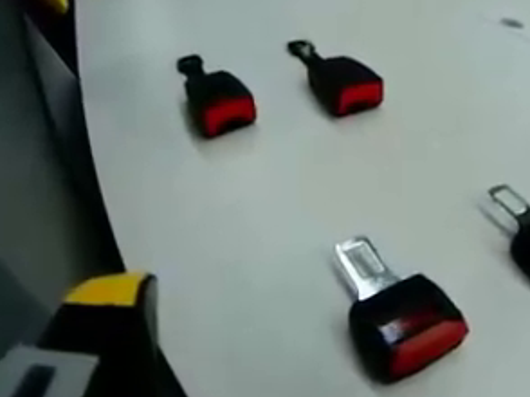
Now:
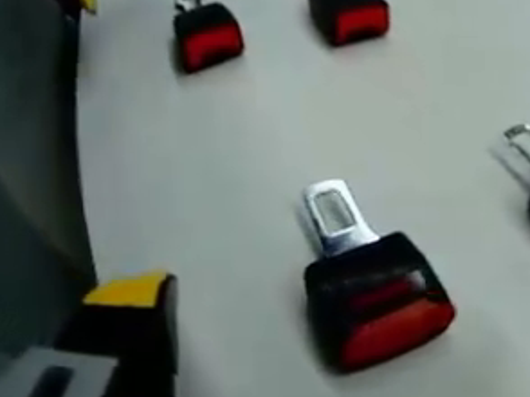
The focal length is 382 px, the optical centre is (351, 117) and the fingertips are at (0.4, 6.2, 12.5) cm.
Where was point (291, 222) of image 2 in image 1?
[324, 271]
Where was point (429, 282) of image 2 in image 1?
[448, 307]
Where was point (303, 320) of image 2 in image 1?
[349, 347]
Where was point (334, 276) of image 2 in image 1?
[373, 311]
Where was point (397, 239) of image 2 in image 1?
[418, 279]
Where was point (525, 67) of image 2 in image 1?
[499, 131]
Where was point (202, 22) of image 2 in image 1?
[215, 91]
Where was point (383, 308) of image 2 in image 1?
[416, 329]
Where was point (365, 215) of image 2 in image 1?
[387, 264]
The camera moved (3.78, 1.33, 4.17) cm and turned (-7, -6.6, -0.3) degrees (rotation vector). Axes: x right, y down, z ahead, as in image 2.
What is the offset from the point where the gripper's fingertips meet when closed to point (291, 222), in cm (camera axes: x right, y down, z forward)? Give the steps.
In image 1: (324, 271)
Lens distortion: small
Corrected for the turn = (324, 271) rotated by (7, 6.6, 0.3) degrees = (368, 219)
Shift in x = 368 − 291 = 77 px
Pixels from centre = 368 − 351 = 17 px
Depth = (focal length × move right − pixels from centre × move ahead) ÷ shift = (382 × 3.78 − 17 × 4.17) ÷ 77 = (1443.96 − 70.89) ÷ 77 = 1373.07 ÷ 77 = 17.8 cm
Right of the camera ≈ -2.9 cm
Down from the camera ≈ 5.1 cm
Offset = (right, down, depth) − fingertips = (-2.9, 5.1, 17.8) − (0.4, 6.2, 12.5) = (-3.3, -1.1, 5.3) cm
Between the fingers? no
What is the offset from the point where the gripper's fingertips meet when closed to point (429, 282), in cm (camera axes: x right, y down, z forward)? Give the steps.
In image 1: (448, 307)
Lens distortion: too large to triangulate
Depth ≈ 13.1 cm
Right of the camera ≈ 2.9 cm
Down from the camera ≈ 6.2 cm
Offset = (right, down, depth) − fingertips = (2.9, 6.2, 13.1) − (0.4, 6.2, 12.5) = (2.5, 0.0, 0.6) cm
Between the fingers? maybe
